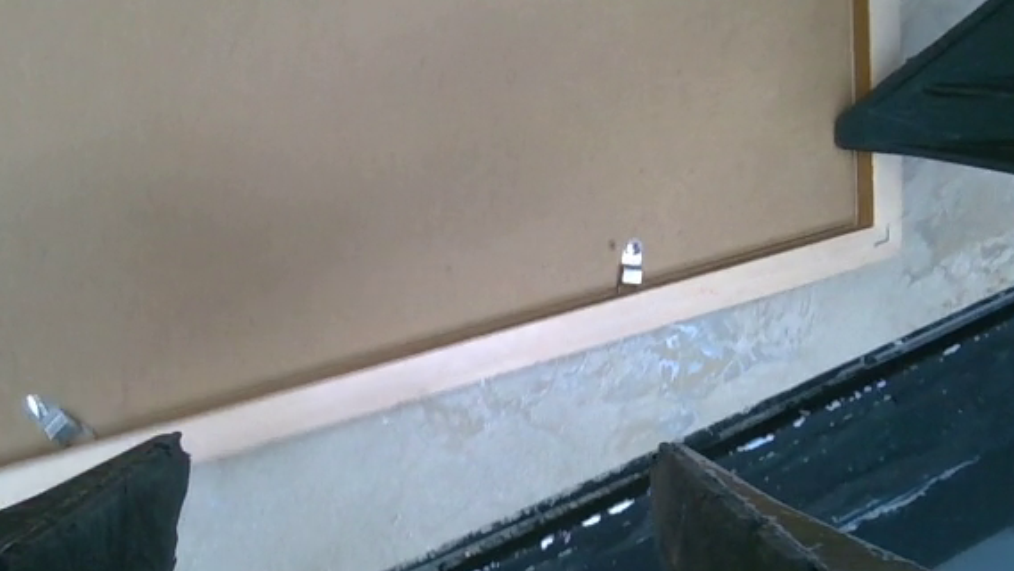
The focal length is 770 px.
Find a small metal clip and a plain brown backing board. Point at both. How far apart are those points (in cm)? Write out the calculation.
Small metal clip: pixel (63, 429), depth ≈ 23.3 cm
Plain brown backing board: pixel (152, 154), depth ≈ 22.4 cm
Difference across the image ≈ 8.8 cm
Depth difference = 23.3 - 22.4 = 0.9 cm
Distance = √(difference across the image² + depth difference²) = √(8.8² + 0.9²) = 8.8 cm
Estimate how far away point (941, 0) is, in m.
0.30
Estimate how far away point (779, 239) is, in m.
0.30
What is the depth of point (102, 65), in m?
0.21
